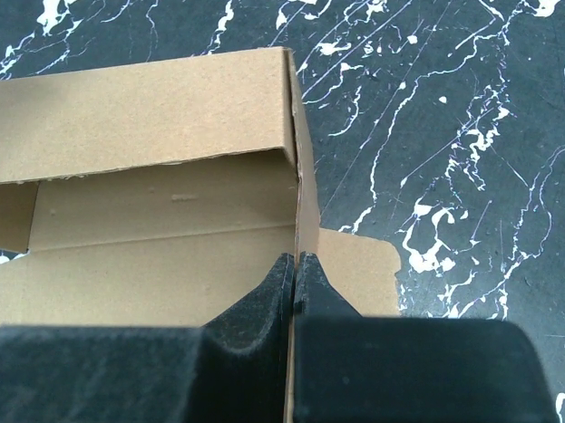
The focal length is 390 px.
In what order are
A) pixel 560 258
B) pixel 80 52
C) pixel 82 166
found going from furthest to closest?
pixel 80 52
pixel 560 258
pixel 82 166

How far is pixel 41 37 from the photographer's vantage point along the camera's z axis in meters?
0.299

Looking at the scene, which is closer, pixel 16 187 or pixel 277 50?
pixel 277 50

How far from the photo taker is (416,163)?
229 mm

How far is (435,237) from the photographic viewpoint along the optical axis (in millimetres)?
215

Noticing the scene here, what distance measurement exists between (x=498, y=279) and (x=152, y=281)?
0.192 meters

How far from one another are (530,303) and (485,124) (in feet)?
0.354

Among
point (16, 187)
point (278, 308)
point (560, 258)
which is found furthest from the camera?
point (16, 187)

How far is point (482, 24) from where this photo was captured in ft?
0.817

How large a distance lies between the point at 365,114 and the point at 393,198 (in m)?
0.058

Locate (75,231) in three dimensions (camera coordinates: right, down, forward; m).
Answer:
(-0.122, 0.012, 0.243)

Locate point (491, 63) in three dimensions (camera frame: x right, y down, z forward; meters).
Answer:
(0.134, -0.095, 0.240)

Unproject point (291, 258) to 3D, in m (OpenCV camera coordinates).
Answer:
(0.003, 0.016, 0.136)

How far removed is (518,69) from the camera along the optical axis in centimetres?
23.6

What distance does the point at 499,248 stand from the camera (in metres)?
0.208

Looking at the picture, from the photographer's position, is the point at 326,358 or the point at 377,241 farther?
the point at 377,241

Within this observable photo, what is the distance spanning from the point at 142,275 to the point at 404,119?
0.592 ft

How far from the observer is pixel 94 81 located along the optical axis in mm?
160

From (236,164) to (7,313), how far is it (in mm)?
156

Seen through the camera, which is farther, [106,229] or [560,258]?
[106,229]

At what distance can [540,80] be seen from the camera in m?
0.232

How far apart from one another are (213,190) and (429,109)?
141 mm

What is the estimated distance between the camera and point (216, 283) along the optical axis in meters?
0.222
